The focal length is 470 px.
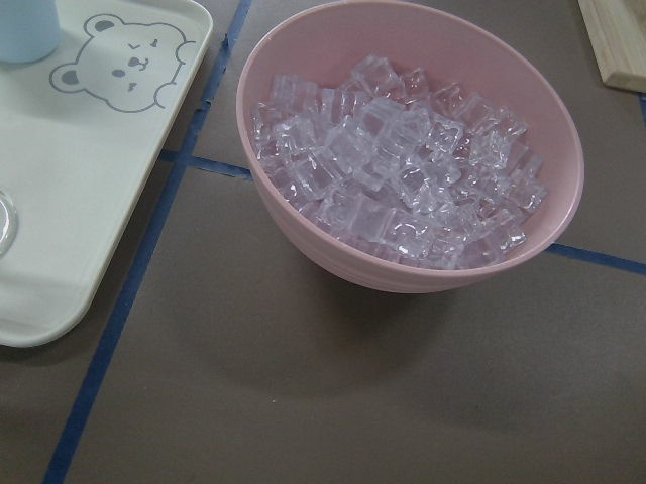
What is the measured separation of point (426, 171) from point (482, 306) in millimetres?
104

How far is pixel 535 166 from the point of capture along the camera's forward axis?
0.303 metres

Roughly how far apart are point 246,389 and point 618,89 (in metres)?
0.456

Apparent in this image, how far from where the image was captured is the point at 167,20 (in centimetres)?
40.5

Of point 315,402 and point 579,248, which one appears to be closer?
point 315,402

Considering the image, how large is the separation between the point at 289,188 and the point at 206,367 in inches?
4.59

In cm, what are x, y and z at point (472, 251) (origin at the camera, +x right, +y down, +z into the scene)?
(8.8, 0.4, 27.7)

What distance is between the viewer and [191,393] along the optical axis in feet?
0.884

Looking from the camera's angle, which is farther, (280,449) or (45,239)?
(45,239)

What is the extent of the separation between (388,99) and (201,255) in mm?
165

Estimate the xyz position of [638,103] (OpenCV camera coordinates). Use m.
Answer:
(0.310, -0.140, 0.460)

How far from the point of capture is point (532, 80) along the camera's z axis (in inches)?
12.03

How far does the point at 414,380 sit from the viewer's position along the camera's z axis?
29.4 cm

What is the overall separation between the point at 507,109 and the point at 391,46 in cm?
9.2

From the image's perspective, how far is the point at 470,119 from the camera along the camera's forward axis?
1.072 feet

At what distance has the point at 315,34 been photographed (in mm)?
307

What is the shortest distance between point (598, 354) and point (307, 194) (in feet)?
0.758

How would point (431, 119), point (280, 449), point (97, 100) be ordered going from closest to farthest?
point (280, 449)
point (431, 119)
point (97, 100)

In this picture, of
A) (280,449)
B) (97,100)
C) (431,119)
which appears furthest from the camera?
(97,100)

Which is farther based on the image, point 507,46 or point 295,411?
point 507,46

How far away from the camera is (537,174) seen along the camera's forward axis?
0.304m

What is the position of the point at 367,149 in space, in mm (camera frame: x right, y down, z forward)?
(28, -60, 294)

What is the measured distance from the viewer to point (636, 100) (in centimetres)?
46.1
